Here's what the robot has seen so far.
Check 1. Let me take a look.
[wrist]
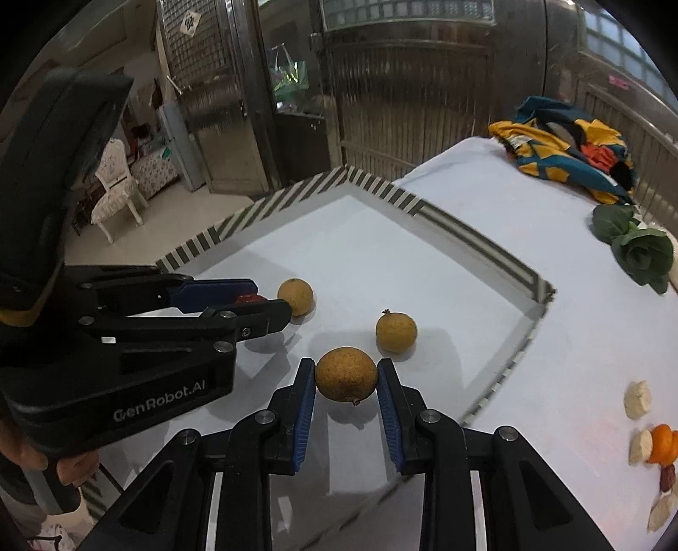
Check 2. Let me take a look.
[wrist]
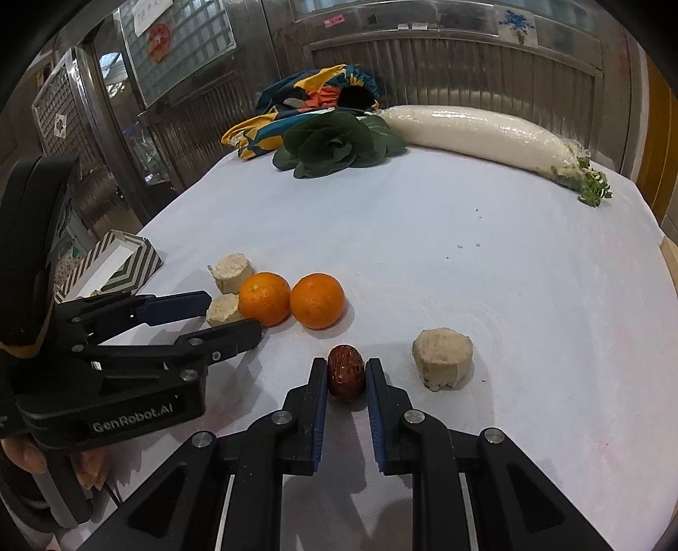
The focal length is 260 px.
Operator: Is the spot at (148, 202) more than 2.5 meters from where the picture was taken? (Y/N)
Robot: N.
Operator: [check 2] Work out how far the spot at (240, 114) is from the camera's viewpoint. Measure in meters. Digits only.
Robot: 0.591
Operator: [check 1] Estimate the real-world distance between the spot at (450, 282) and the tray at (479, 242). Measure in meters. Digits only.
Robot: 0.037
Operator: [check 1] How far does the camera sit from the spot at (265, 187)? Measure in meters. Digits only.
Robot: 1.758
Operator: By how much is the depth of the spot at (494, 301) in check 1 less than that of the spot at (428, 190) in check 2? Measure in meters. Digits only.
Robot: 0.064
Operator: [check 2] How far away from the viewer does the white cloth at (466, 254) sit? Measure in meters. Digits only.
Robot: 0.170
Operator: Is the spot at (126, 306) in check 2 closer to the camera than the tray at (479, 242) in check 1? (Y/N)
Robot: Y.
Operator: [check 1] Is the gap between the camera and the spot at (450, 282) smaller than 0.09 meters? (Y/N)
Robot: N.
